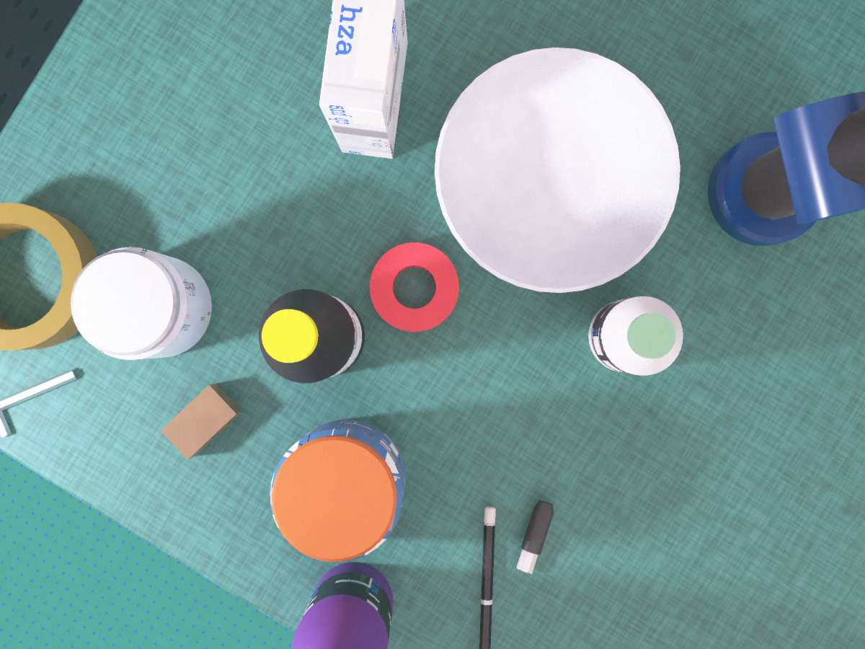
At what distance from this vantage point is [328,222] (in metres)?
0.909

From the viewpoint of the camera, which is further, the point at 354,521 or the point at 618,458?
the point at 618,458

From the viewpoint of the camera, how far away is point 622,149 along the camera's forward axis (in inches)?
35.31

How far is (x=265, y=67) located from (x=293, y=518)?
345 millimetres

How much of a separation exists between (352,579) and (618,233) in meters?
0.314

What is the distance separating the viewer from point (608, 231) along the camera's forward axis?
895 mm

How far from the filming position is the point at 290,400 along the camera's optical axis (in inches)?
35.73

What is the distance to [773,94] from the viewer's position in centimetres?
91.0

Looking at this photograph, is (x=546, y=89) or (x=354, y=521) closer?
(x=354, y=521)

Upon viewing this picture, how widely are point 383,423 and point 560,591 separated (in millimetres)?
183

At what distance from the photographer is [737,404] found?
35.74 inches

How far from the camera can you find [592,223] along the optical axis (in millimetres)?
903

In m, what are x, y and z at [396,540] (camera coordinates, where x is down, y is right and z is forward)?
(0.162, -0.027, 0.907)

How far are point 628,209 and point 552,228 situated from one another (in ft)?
0.190

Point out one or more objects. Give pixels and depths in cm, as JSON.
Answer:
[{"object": "bottle", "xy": [636, 335], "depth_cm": 79.1}, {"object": "box", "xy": [365, 74], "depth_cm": 72.4}]

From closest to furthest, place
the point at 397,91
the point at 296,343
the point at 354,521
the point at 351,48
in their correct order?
the point at 296,343 < the point at 351,48 < the point at 354,521 < the point at 397,91

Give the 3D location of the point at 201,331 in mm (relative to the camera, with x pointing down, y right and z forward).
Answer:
(5, -169, 887)

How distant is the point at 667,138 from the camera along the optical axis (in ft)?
2.821
